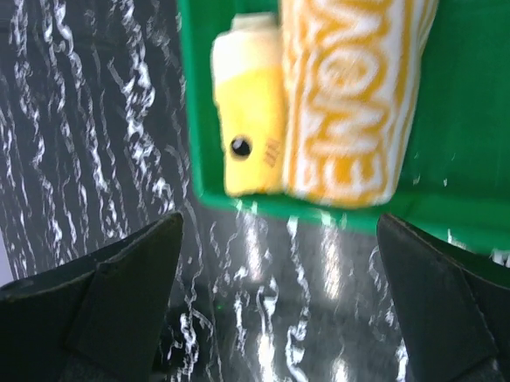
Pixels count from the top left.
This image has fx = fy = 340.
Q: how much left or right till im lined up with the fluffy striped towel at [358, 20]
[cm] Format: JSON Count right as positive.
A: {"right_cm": 4}
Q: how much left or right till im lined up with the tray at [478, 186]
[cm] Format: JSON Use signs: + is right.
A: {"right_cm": 15}
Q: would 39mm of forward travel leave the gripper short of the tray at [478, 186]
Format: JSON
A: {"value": true}
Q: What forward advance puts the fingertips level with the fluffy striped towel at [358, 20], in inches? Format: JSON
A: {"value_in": 4}
